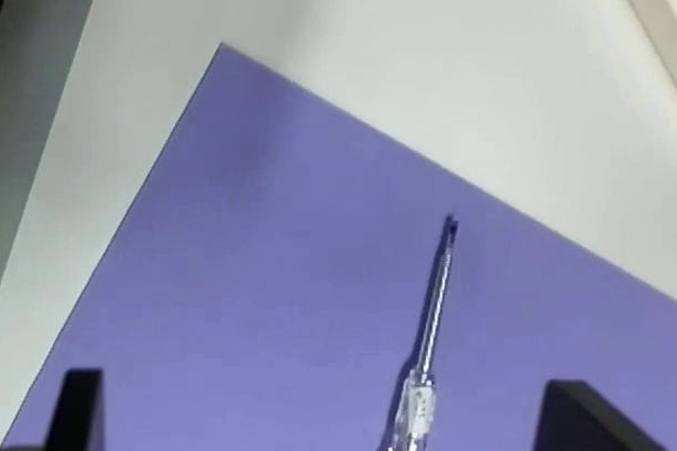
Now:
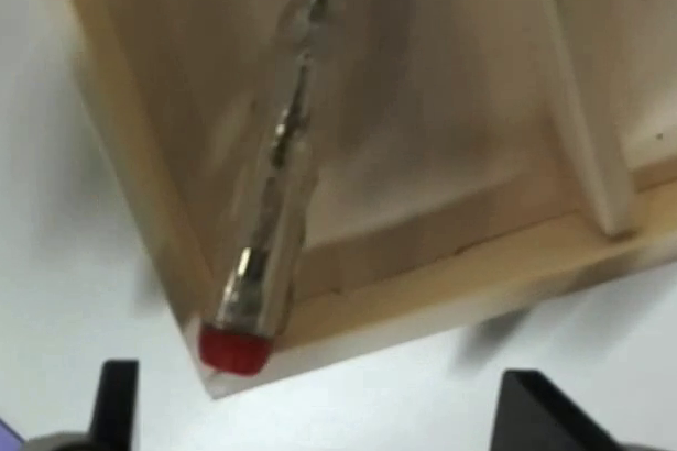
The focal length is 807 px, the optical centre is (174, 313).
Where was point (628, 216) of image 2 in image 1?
out of view
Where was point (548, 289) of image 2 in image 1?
out of view
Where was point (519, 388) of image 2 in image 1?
on the gripper
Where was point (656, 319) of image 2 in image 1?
out of view
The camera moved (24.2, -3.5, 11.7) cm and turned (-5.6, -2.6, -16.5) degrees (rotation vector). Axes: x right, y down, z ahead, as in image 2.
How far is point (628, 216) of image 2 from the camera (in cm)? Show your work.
In image 1: out of view, so can't triangulate
Estimated depth ≈ 16.1 cm
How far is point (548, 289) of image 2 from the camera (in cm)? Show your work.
In image 1: out of view, so can't triangulate
Estimated depth ≈ 16.6 cm
